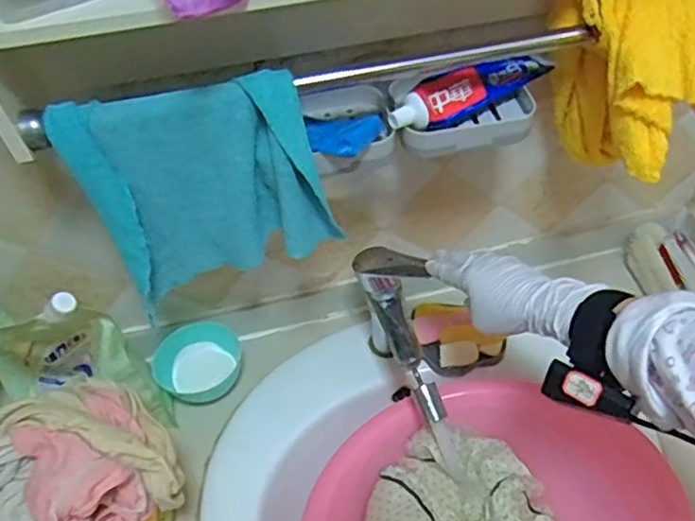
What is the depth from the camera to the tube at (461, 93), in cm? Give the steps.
Edges: (387, 117), (552, 69)
True size across the view ≈ 16.0 cm
Apparent size = √((552 - 387)² + (117 - 69)²) = 172 px
Focal length ≈ 630 px
Distance = focal length × true size / apparent size = 630 × 16.0 / 172 = 58.6 cm
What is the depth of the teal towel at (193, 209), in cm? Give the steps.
Edges: (63, 163), (291, 75)
True size across the view ≈ 21.3 cm
Apparent size = √((291 - 63)² + (163 - 75)²) = 244 px
Distance = focal length × true size / apparent size = 630 × 21.3 / 244 = 55.0 cm
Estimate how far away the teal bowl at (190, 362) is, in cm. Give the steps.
Edges: (150, 363), (242, 363)
True size across the view ≈ 11.3 cm
Apparent size = 242 - 150 = 92 px
Distance = focal length × true size / apparent size = 630 × 11.3 / 92 = 77.4 cm
